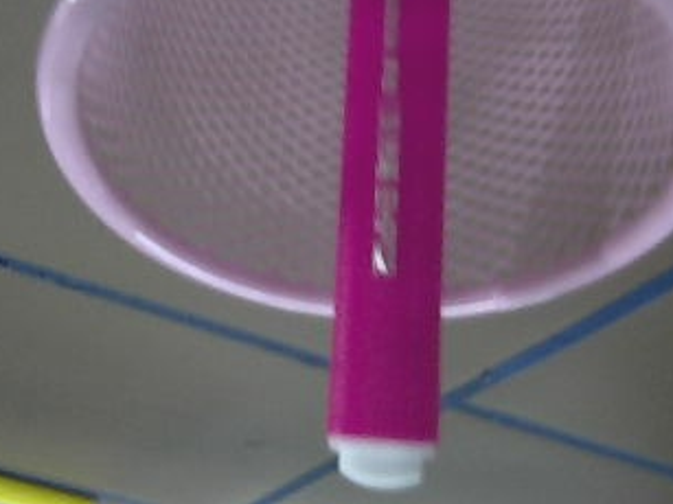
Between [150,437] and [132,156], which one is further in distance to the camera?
[150,437]

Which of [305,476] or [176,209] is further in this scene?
[305,476]

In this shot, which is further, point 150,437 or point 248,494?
point 248,494

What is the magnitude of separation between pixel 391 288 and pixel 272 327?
0.852 ft

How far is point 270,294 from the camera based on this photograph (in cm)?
17.3

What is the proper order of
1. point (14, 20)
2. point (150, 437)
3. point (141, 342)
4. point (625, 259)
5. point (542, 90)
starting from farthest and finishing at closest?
point (150, 437) > point (141, 342) > point (14, 20) > point (542, 90) > point (625, 259)

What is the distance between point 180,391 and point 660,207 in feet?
1.12

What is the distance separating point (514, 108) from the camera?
0.18 meters

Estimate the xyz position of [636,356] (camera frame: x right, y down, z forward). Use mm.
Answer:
(114, 40, 395)

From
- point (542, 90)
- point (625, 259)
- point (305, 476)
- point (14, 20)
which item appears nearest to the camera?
point (625, 259)

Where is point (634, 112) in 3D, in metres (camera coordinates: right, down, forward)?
(0.043, -0.020, 0.152)

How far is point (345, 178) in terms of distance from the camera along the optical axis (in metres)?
0.14

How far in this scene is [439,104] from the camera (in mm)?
143

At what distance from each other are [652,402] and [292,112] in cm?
29.7

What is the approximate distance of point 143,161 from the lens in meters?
0.16

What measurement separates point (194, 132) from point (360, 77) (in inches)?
1.48

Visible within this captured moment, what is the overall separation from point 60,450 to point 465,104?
410 mm

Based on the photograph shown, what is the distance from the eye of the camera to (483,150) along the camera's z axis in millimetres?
178

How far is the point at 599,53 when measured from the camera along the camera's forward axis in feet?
0.54

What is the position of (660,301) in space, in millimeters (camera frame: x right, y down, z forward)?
(111, 17, 358)

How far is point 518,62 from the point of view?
18.3cm

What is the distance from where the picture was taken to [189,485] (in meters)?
0.57

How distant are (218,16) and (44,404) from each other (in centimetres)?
34.6
